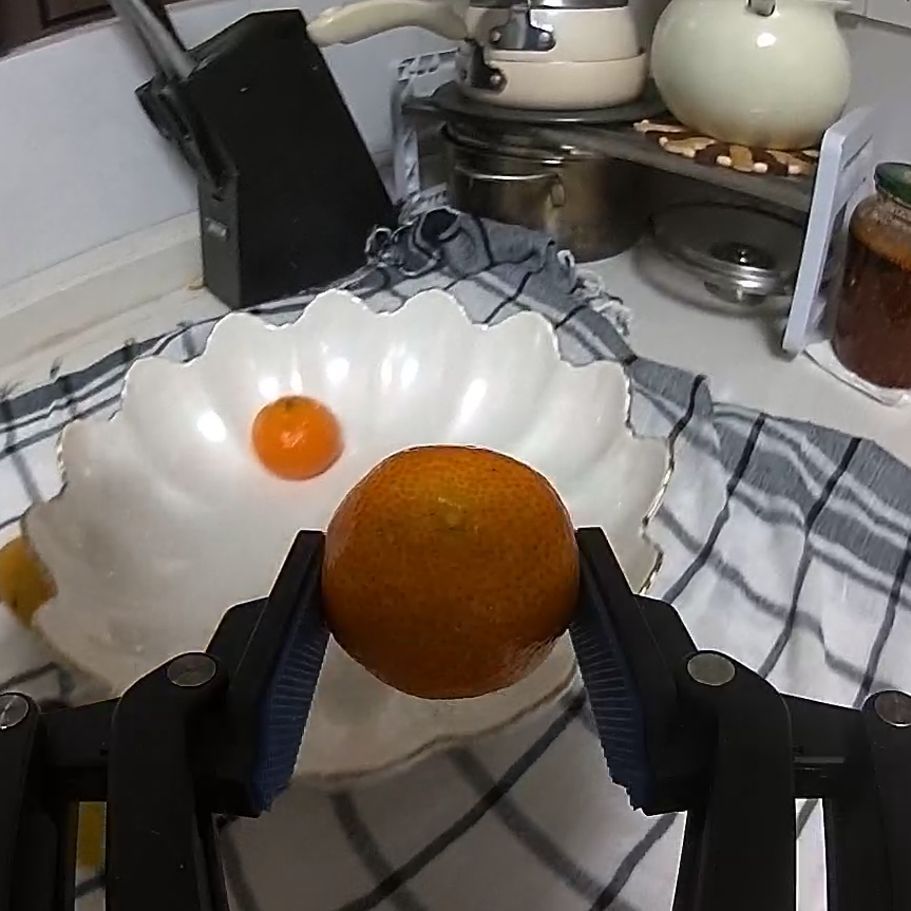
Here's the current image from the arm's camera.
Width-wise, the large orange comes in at 4 centimetres.
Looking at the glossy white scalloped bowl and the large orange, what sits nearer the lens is the large orange.
